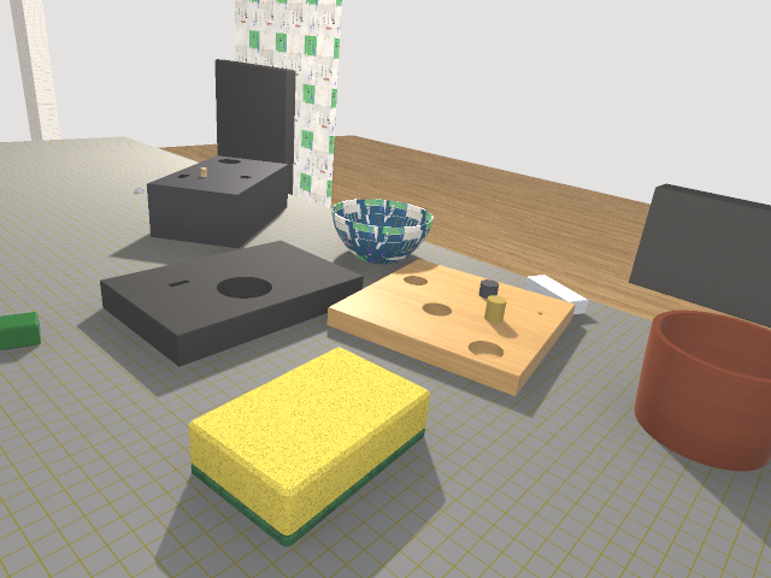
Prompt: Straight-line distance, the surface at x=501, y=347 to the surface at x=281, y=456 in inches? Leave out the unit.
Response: 8.2

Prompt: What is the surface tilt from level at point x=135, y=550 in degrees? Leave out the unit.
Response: 0

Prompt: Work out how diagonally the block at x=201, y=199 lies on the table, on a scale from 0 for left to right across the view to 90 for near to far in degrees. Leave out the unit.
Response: 82

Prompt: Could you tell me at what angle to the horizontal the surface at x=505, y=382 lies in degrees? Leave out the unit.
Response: 90

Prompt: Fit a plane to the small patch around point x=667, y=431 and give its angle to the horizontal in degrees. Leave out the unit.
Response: 84

